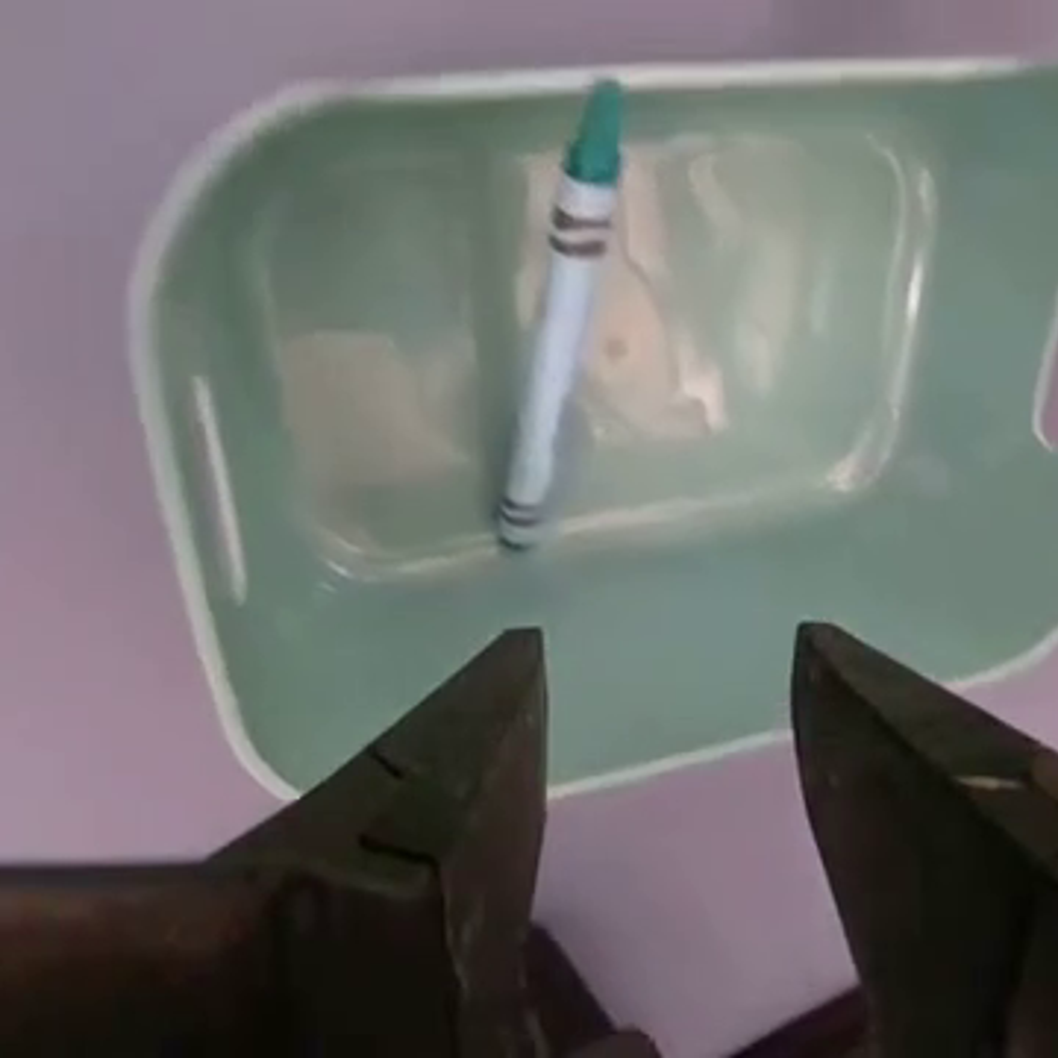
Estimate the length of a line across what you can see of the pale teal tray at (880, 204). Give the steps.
True size ≈ 10.5 cm
Edge pixels: (673, 67), (701, 758)
Size in the image = √((701 - 673)² + (758 - 67)²) = 692 px
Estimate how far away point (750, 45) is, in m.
0.17
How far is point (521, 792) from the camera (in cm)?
8.5
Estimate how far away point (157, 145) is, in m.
0.14
